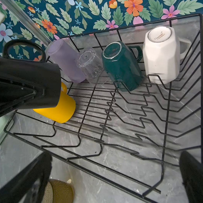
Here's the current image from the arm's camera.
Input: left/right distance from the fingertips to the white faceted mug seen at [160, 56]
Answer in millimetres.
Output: Right: 96 mm
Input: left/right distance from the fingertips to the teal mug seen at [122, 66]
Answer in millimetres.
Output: Right: 22 mm
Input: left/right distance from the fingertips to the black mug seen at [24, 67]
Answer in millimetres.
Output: Left: 134 mm
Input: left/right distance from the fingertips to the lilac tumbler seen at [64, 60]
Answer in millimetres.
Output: Left: 144 mm
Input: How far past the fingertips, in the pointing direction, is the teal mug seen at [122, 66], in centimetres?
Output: Approx. 21.0 cm
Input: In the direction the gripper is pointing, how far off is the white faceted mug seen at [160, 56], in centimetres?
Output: Approx. 19.1 cm
